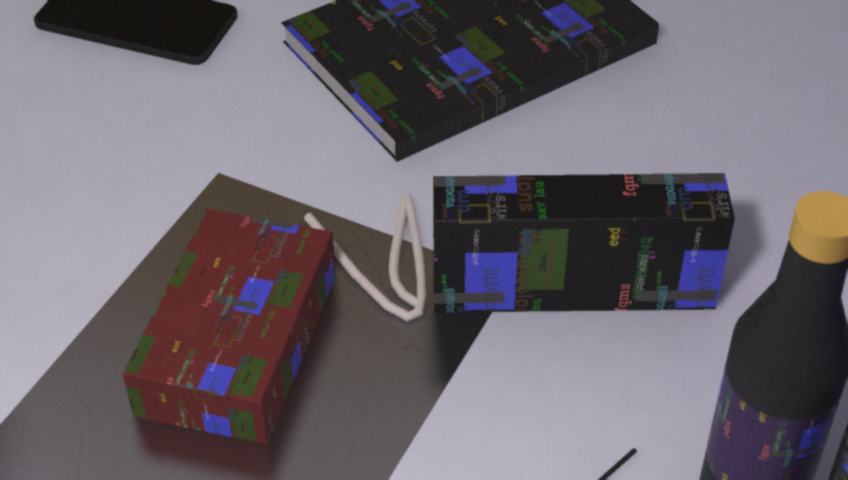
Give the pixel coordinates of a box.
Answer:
(232, 326)

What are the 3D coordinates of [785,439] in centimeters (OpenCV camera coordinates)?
(18.4, 10.1, 73.5)

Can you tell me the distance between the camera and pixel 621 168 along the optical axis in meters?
1.016

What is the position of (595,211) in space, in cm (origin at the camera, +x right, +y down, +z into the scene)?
(10.3, -1.7, 86.7)

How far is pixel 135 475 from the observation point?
84.0 centimetres

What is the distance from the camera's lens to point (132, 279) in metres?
0.946

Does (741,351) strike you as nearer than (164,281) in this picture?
Yes

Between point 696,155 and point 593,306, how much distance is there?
16.9 cm

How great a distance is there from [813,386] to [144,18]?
633 millimetres

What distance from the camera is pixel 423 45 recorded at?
108.1cm

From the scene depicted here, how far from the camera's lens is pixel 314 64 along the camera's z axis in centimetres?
108.4

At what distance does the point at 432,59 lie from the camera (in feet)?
3.509

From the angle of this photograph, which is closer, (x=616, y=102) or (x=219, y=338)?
(x=219, y=338)

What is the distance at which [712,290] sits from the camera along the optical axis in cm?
91.0

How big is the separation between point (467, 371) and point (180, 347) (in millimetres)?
176

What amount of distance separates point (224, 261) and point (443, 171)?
0.623ft

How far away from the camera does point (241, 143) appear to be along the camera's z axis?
103.6cm
